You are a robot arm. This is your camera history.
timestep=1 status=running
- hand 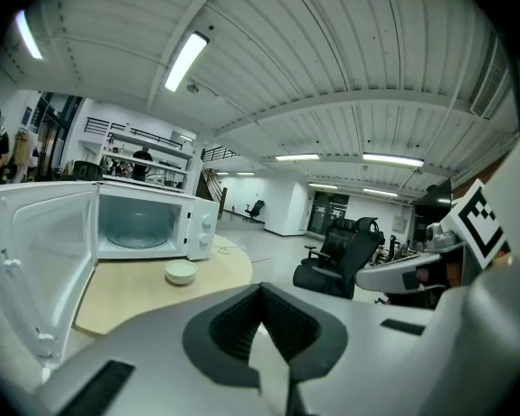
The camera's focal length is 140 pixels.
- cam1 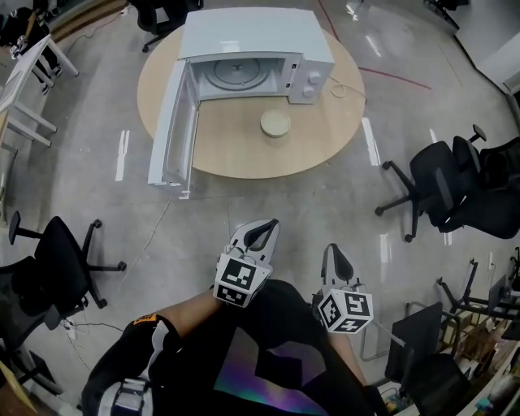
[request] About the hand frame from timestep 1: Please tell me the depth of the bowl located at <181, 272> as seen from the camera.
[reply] roughly 0.35 metres
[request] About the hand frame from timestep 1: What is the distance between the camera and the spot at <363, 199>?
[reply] roughly 4.62 metres
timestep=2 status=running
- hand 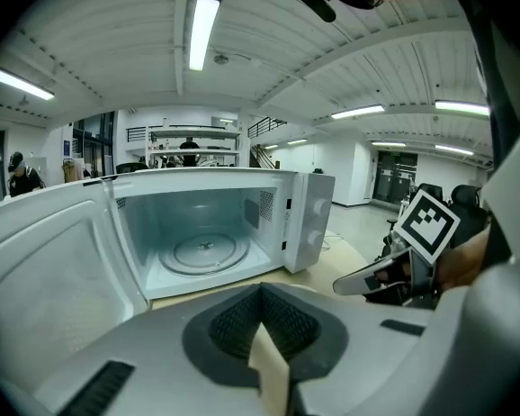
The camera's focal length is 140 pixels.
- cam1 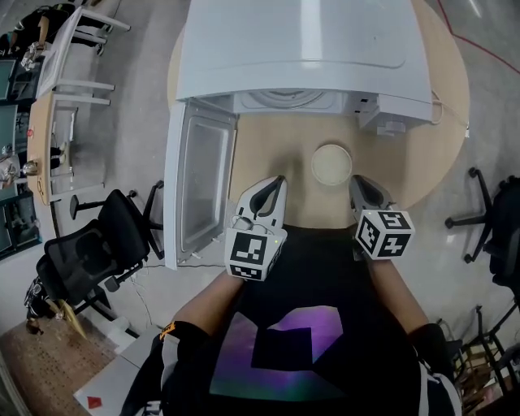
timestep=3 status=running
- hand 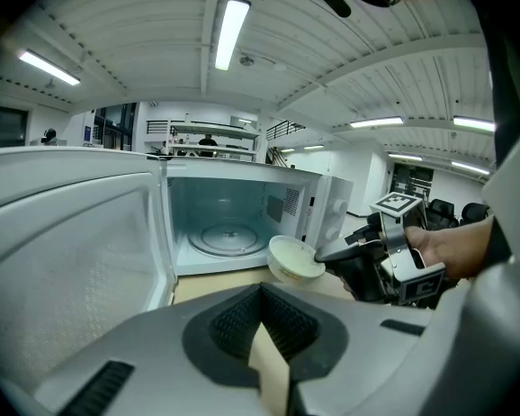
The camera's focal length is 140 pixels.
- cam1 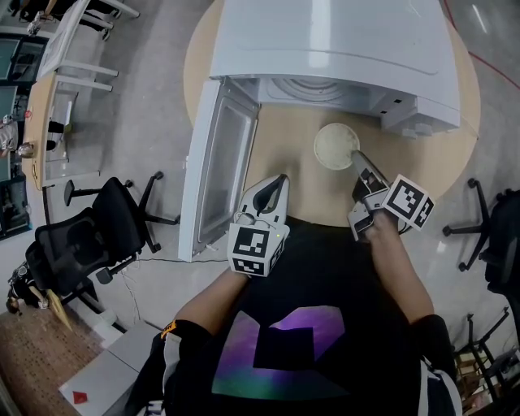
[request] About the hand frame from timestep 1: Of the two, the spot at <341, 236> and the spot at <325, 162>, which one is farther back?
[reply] the spot at <325, 162>
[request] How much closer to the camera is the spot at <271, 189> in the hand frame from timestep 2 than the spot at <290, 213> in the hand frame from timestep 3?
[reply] 0.07 metres
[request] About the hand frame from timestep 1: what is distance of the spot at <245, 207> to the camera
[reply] roughly 6.41 metres
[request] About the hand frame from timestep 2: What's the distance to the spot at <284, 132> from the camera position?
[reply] roughly 5.44 metres
